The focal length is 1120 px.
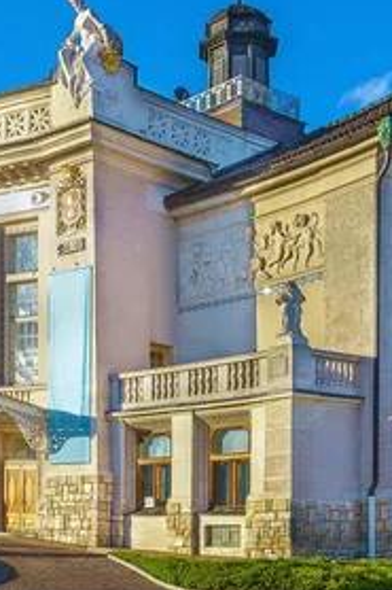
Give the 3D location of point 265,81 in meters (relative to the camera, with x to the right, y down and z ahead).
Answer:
(2.80, -8.49, 44.36)

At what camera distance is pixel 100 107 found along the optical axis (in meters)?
27.5

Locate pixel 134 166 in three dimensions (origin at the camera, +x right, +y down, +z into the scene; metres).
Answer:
(-1.57, -3.27, 28.43)

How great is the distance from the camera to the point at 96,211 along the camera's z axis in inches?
1078

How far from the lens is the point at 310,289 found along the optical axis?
25662 millimetres

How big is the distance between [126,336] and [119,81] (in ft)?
21.0

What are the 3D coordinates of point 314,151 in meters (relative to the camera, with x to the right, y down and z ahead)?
(2.68, -3.23, 25.28)

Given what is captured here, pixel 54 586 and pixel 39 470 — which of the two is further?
pixel 39 470

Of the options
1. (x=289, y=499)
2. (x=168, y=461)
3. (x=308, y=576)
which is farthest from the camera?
(x=168, y=461)

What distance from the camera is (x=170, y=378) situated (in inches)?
1019

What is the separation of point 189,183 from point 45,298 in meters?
4.98

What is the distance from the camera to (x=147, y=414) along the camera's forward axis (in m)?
26.4

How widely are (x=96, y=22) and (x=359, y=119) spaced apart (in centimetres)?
699

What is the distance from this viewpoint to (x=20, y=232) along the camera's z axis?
29.6 m

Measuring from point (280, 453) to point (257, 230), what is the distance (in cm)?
685

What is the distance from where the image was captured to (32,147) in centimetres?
2824

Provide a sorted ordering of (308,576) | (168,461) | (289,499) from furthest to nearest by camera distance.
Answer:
1. (168,461)
2. (289,499)
3. (308,576)

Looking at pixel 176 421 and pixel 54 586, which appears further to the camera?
pixel 176 421

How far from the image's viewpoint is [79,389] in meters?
27.6

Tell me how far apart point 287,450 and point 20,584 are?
5781mm

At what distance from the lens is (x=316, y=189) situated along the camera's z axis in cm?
2550

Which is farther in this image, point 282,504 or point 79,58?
point 79,58

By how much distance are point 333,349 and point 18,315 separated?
9.32m
